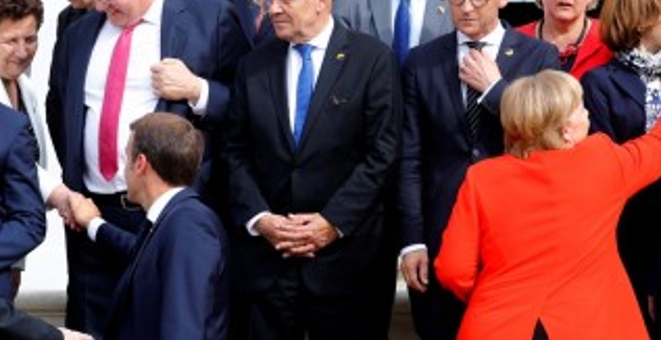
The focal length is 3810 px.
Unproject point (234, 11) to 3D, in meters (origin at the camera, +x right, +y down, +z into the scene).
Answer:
(-0.34, -0.56, 13.56)

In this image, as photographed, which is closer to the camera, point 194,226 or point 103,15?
point 194,226

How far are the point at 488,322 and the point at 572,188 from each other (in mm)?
460

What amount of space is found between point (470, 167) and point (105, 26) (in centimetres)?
210

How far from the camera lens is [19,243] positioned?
12536 millimetres

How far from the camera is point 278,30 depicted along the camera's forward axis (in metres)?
12.7

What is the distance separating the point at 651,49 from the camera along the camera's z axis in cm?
1266

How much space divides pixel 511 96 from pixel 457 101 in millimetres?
1397

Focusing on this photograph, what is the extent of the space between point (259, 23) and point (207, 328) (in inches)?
120

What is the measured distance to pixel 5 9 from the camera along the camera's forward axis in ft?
43.7

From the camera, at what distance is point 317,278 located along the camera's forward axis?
1259 centimetres

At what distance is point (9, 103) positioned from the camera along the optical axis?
44.3ft

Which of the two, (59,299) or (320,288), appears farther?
(59,299)

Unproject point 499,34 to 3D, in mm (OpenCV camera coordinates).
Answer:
(564, -453, 12720)

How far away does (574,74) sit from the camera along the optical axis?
1324 centimetres

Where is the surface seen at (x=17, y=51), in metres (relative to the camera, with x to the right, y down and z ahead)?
(-1.11, -0.42, 13.49)

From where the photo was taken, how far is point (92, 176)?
520 inches

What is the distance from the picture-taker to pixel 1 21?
13354mm

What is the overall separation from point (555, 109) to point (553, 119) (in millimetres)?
34

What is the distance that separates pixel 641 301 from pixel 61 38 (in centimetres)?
232

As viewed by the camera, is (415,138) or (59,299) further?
(59,299)
